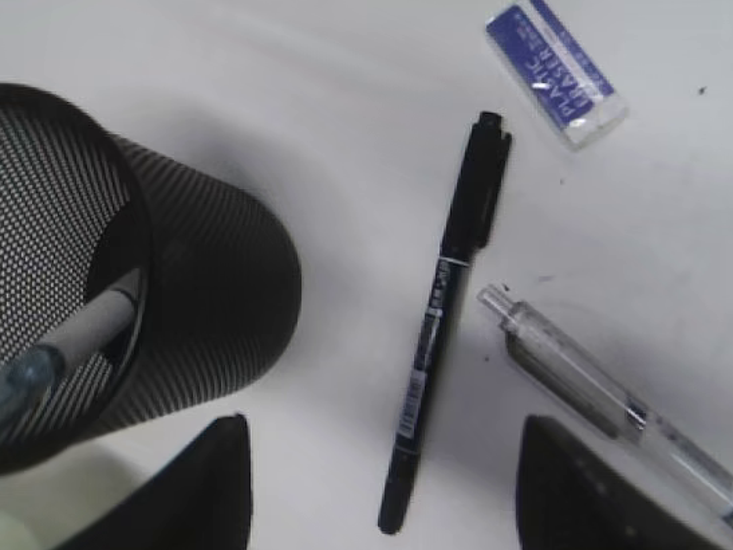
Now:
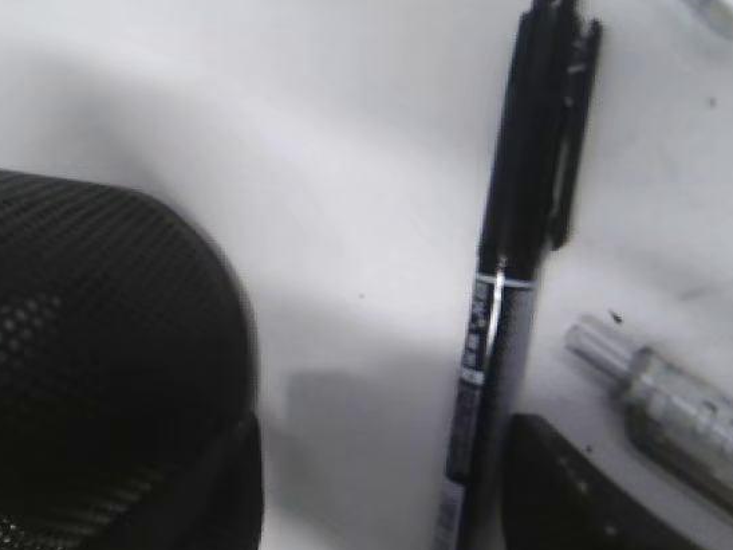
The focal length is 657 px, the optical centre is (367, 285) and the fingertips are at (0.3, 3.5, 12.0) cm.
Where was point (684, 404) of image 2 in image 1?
[534, 331]
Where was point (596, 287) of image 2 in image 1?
[498, 270]
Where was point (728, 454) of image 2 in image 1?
[553, 356]
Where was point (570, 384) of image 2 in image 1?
[480, 320]
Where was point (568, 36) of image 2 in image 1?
[495, 140]
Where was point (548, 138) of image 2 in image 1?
[481, 189]
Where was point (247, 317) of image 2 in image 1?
[300, 267]
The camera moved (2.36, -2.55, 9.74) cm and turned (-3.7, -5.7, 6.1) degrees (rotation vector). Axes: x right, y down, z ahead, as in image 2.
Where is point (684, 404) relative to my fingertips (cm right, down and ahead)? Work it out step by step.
Same point in image 1: (534, 331)
Lens distortion: small
Corrected for the turn = (534, 331) rotated by (3.7, 5.7, -6.1) degrees = (607, 267)
Shift in y = 267 - 404 = -137 px
Pixels from centre = 267 - 285 = -18 px
Depth = (focal length * move down - pixels from centre * move ahead) / shift = (657 * (-2.55) - (-18) * 9.74) / (-137) = (-1675.35 - (-175.32)) / (-137) = -1500.03 / (-137) = 10.9 cm
Right of the camera = (x - centre x) * depth / focal length = (684 - 367) * 10.9 / 657 = 5.3 cm
Down from the camera = (y - centre y) * depth / focal length = (404 - 285) * 10.9 / 657 = 2.0 cm
From the fingertips = (right, down, depth) - fingertips = (5.3, 2.0, 10.9) - (0.3, 3.5, 12.0) = (5.0, -1.5, -1.1) cm
Between the fingers? no
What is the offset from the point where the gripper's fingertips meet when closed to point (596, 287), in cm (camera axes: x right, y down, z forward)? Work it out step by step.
Same point in image 1: (498, 270)
Lens distortion: small
Corrected for the turn = (498, 270) rotated by (3.7, 5.7, -6.1) degrees = (563, 209)
Shift in y = 209 - 287 = -78 px
Pixels from centre = 209 - 285 = -76 px
Depth = (focal length * move down - pixels from centre * move ahead) / shift = (657 * (-2.55) - (-76) * 9.74) / (-78) = (-1675.35 - (-740.24)) / (-78) = -935.11 / (-78) = 12.0 cm
Right of the camera = (x - centre x) * depth / focal length = (596 - 367) * 12.0 / 657 = 4.2 cm
Down from the camera = (y - centre y) * depth / focal length = (287 - 285) * 12.0 / 657 = 0.0 cm
From the fingertips = (right, down, depth) - fingertips = (4.2, 0.0, 12.0) - (0.3, 3.5, 12.0) = (3.9, -3.5, 0.0) cm
Between the fingers? no
